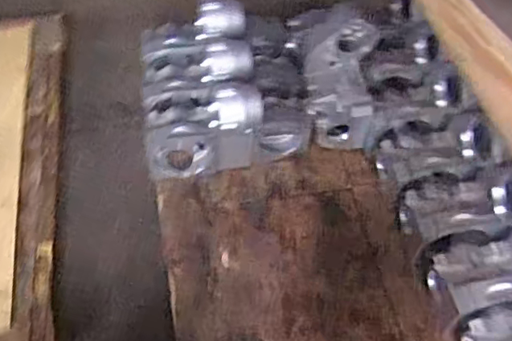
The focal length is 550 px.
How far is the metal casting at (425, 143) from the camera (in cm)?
128.7
